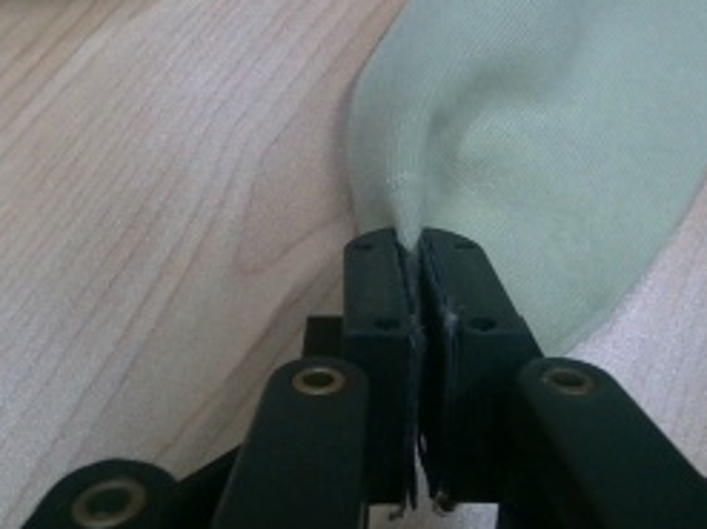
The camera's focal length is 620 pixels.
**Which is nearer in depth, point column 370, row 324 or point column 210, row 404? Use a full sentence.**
Between point column 210, row 404 and point column 370, row 324, the nearer to the camera turns out to be point column 370, row 324.

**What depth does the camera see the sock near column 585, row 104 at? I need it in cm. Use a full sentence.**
The range from the camera to the sock near column 585, row 104 is 11.4 centimetres.

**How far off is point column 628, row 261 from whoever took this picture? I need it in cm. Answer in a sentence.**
The camera's distance to point column 628, row 261 comes out to 11.5 centimetres.

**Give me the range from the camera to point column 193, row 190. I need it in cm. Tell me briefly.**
Point column 193, row 190 is at a depth of 11.8 centimetres.

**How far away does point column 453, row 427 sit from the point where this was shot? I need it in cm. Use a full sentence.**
The camera is separated from point column 453, row 427 by 7.6 centimetres.

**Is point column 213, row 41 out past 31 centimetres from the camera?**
no

